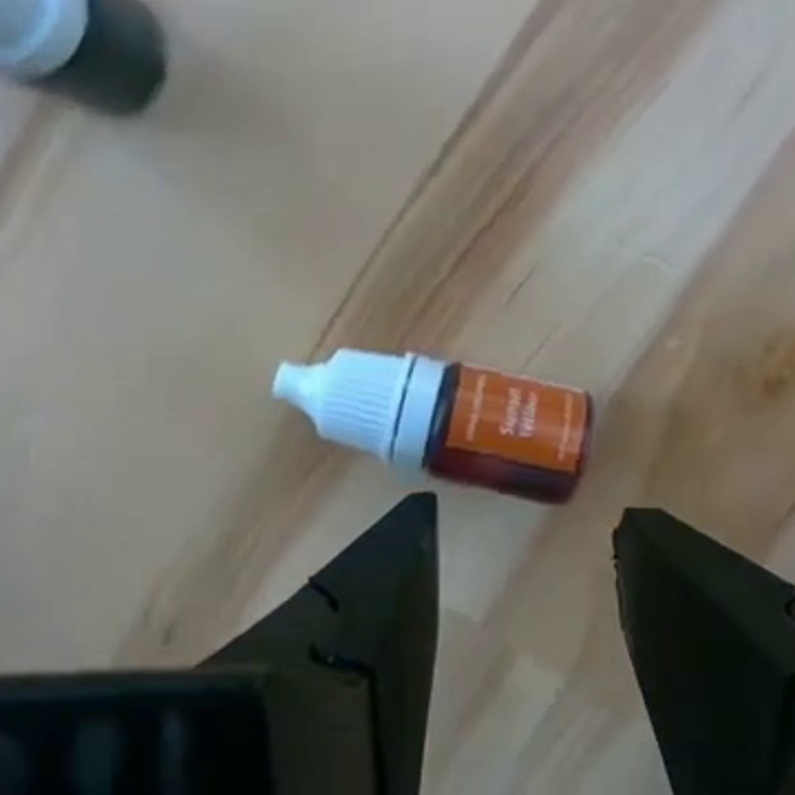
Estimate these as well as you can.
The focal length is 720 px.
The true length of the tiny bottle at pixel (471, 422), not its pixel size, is 52 millimeters.
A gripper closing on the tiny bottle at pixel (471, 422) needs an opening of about 16 millimeters.
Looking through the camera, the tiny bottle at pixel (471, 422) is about 104 millimeters away.
